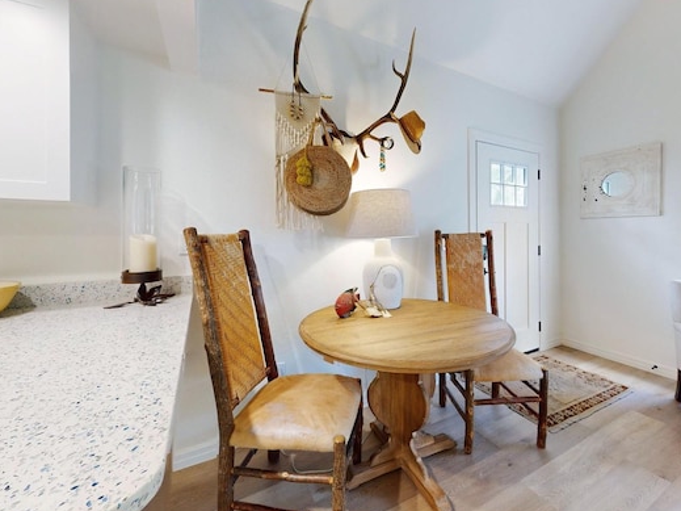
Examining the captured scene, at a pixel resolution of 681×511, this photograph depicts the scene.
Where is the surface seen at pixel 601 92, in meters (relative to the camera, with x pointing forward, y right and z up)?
(2.55, 2.39, 1.48)

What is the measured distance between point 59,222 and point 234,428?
1.20m

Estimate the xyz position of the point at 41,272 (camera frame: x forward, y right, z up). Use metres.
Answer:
(1.52, -1.28, -0.06)

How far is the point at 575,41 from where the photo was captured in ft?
7.71

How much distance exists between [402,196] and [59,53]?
5.11 ft

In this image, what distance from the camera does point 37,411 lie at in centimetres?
62

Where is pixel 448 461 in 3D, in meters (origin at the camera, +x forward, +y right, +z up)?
(1.65, 0.56, -1.05)

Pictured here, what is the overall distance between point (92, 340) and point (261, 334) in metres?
0.69

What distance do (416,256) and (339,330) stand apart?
111cm

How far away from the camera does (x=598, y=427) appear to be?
1.80 m

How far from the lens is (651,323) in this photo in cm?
238

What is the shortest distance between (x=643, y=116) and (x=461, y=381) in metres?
2.61

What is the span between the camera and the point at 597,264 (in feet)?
8.92

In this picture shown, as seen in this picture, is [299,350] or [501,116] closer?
[299,350]

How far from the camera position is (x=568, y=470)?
1.52m

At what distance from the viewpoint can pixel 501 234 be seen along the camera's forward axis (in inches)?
105

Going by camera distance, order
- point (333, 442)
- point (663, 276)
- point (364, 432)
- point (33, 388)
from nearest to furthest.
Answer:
point (33, 388) < point (333, 442) < point (364, 432) < point (663, 276)

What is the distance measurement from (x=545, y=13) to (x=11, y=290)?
3.43m

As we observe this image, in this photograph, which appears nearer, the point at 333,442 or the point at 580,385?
the point at 333,442

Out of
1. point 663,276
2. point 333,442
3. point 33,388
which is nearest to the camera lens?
point 33,388

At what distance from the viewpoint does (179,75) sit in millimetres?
1657

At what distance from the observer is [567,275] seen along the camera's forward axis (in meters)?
2.99

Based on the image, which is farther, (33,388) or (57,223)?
(57,223)
